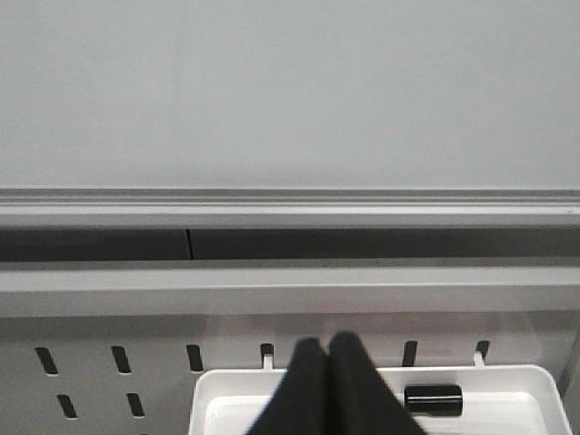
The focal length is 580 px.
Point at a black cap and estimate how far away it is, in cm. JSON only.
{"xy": [433, 398], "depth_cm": 32.9}
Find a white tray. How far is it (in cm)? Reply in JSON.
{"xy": [542, 383], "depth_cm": 32.9}
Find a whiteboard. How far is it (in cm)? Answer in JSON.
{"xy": [304, 66], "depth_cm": 23.1}
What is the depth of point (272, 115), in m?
0.243
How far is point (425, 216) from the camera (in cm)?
25.5
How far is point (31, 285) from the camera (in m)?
0.282
